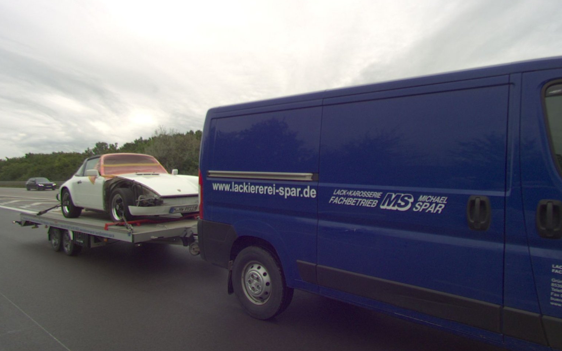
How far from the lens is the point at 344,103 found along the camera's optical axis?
10.2ft

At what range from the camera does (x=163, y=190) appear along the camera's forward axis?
4.74m

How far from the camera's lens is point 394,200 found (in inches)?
105

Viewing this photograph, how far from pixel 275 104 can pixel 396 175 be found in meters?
1.35

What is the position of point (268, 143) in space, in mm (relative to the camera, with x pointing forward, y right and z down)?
(3626, -127, -307)

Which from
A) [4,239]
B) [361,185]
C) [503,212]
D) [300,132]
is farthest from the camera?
[4,239]

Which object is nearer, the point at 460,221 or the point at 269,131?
the point at 460,221

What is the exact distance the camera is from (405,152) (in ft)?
9.11

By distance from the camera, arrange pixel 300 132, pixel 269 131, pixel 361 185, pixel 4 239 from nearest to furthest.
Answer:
pixel 361 185 → pixel 300 132 → pixel 269 131 → pixel 4 239

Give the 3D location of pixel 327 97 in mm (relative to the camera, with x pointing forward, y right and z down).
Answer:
(3244, 411, -671)

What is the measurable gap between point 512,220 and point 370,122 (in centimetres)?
119

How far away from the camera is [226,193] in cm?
393

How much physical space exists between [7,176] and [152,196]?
7627 centimetres

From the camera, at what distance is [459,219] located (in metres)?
2.49

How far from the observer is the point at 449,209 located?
2543 millimetres

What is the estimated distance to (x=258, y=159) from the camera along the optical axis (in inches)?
144

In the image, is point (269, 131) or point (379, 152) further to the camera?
point (269, 131)

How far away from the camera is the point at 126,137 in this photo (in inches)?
215

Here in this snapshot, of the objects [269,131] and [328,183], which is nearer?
[328,183]

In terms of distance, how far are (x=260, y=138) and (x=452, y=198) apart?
186cm

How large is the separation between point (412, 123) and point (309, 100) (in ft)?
5.79

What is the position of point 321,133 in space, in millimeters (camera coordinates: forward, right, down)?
(3241, 351, -365)

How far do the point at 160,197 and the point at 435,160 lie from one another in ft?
11.2
